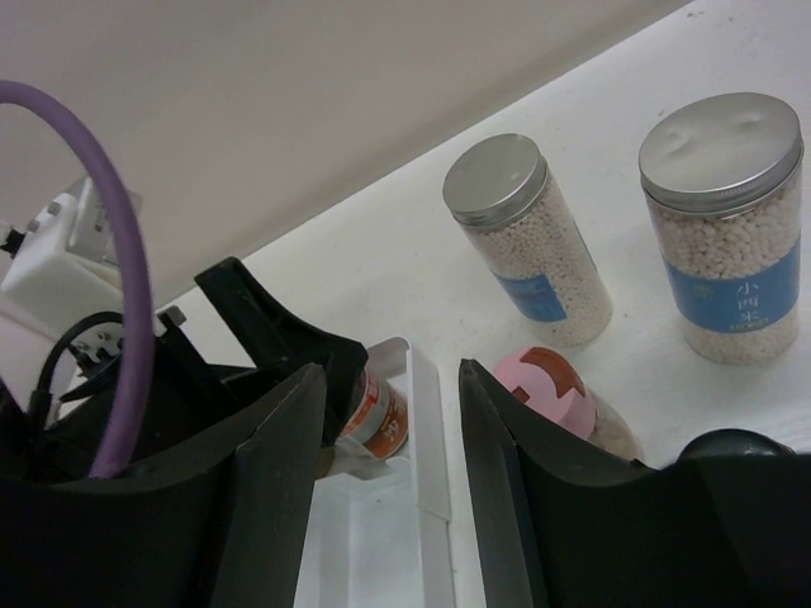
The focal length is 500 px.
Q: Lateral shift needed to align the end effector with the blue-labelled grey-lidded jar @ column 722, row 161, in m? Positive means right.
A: +0.131
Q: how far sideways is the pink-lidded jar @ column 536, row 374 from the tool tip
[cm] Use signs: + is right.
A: +6.6
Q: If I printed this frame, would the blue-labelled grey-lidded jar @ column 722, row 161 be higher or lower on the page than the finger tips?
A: higher
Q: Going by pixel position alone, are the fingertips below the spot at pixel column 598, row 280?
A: yes
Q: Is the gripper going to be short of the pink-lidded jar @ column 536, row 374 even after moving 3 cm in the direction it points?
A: yes
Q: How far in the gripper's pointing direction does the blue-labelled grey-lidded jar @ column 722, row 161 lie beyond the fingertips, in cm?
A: 8.9
